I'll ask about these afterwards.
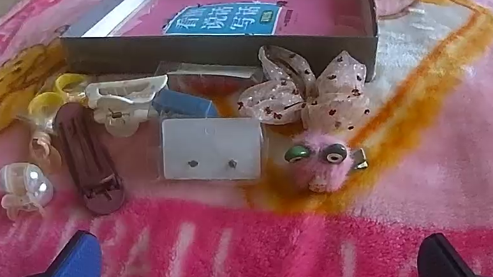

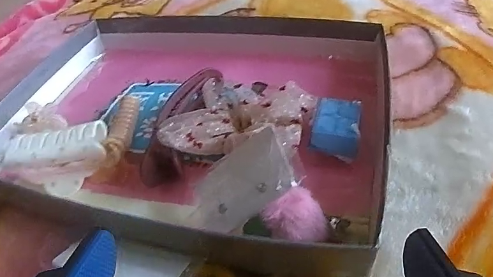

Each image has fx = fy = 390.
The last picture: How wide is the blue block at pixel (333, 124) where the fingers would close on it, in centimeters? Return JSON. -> {"estimate_cm": 3.1}
